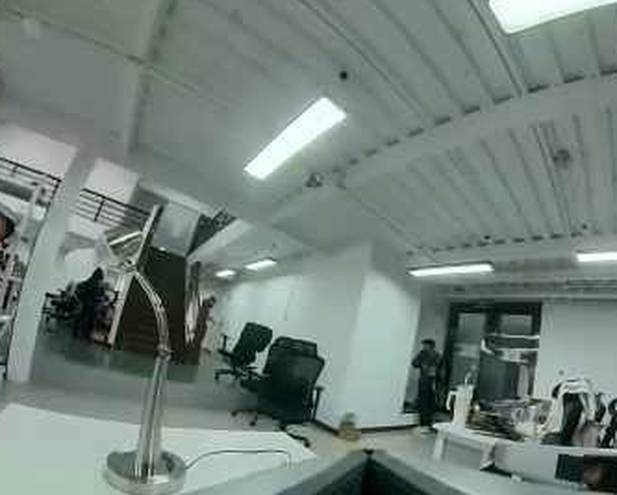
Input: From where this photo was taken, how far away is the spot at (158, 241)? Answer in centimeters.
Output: 872.2 cm
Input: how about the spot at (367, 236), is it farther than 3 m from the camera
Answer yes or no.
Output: yes
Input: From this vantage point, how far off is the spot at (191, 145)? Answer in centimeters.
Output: 315.4 cm
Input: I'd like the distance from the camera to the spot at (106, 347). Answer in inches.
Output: 166.7 in
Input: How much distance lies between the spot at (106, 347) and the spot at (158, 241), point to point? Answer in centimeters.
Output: 498.6 cm
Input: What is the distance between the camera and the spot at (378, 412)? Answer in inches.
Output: 138.0 in
